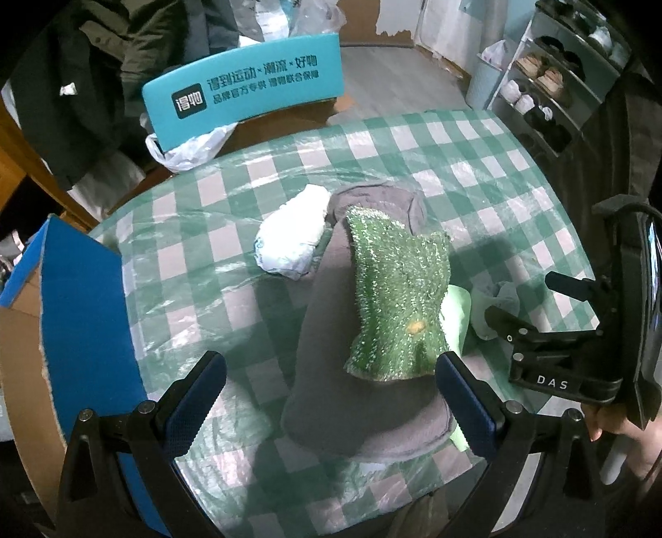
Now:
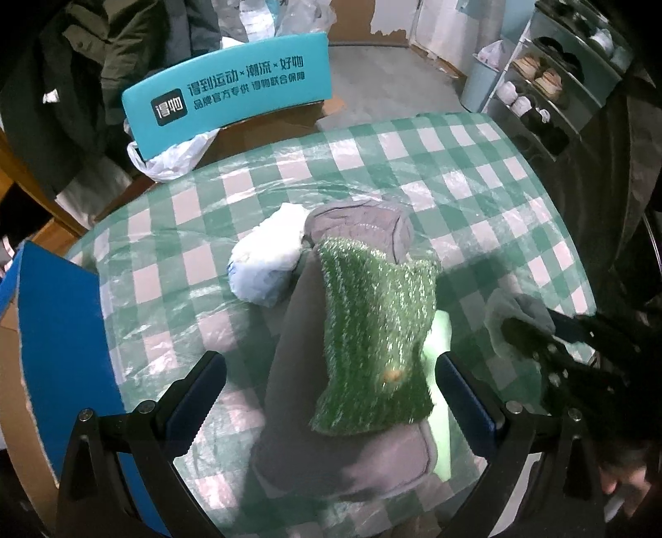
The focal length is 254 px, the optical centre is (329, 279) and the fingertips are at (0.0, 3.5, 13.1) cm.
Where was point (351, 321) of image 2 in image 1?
[379, 274]
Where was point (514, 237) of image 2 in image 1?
[518, 223]
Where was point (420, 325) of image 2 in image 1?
[438, 285]
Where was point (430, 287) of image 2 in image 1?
[444, 254]
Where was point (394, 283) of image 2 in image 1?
[413, 249]
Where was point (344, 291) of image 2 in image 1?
[371, 249]
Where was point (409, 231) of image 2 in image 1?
[423, 211]
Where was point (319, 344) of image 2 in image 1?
[350, 296]
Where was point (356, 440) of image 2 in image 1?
[384, 389]
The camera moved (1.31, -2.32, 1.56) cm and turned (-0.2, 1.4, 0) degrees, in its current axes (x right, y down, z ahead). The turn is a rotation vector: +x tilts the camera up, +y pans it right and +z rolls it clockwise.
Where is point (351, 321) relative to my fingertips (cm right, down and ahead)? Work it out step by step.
Same point in image 1: (379, 274)
Lens distortion: small
Without the rotation = (379, 274) rotated by (0.2, -1.4, 0) degrees = (373, 273)
Parallax in y = 273 − 321 = -48 px
Pixels from centre = 273 − 279 = -6 px
Depth = (focal length × move down − pixels from centre × move ahead) / parallax = (254 × (-2.32) − (-6) × 1.56) / (-48) = (-589.28 − (-9.36)) / (-48) = -579.92 / (-48) = 12.1 cm
Right of the camera = (x − centre x) × depth / focal length = (351 − 329) × 12.1 / 254 = 1.0 cm
Down from the camera = (y − centre y) × depth / focal length = (321 − 279) × 12.1 / 254 = 2.0 cm
Offset = (right, down, depth) − fingertips = (1.0, 2.0, 12.1) − (0.0, 3.5, 13.1) = (1.0, -1.5, -1.0) cm
Would the fingertips close on that exact spot? maybe
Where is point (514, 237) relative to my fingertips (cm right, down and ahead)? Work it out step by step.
Same point in image 1: (518, 223)
Lens distortion: too large to triangulate
Depth by eye ≈ 24.9 cm
Right of the camera ≈ 22.7 cm
Down from the camera ≈ -5.1 cm
Offset = (right, down, depth) − fingertips = (22.7, -5.1, 24.9) − (0.0, 3.5, 13.1) = (22.7, -8.6, 11.8) cm
Would the fingertips close on that exact spot? no
